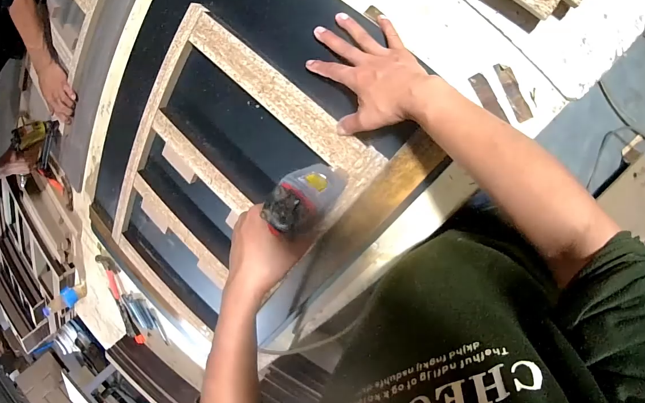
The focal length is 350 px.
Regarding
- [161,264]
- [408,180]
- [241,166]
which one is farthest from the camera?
[161,264]

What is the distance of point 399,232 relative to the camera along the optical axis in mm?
469

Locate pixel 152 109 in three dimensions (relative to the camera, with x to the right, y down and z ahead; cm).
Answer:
(-29.7, -15.6, 53.9)

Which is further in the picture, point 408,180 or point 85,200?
point 85,200

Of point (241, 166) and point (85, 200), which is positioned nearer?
point (241, 166)

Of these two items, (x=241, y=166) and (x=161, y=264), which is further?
(x=161, y=264)

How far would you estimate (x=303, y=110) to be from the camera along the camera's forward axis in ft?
1.404

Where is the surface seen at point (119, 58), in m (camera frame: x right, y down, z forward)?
(-0.428, -0.290, 0.594)

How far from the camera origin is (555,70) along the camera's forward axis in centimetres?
31.7

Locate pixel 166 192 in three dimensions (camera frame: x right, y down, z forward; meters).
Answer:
(-0.288, -0.017, 0.598)

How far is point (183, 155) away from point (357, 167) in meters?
0.296

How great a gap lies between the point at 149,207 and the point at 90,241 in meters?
0.463

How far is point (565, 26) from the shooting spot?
0.292m

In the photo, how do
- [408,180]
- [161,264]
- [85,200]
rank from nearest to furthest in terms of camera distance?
[408,180]
[161,264]
[85,200]

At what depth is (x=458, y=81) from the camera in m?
0.372

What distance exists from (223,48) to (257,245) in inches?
11.32

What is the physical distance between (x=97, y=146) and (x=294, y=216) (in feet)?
2.232

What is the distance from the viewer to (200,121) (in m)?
0.535

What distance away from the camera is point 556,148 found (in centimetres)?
105.1

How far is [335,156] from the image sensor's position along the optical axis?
0.433 metres

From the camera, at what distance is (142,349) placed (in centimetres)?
91.2

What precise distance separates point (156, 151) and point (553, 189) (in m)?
0.606

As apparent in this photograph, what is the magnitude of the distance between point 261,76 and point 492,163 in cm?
31.1
